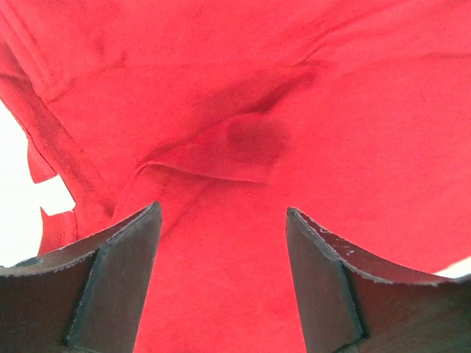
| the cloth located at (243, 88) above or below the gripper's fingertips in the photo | Above |
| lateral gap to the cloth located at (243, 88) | Right 11 millimeters |
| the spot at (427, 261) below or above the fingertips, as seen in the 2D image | Below |
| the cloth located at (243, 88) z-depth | 238 millimeters |
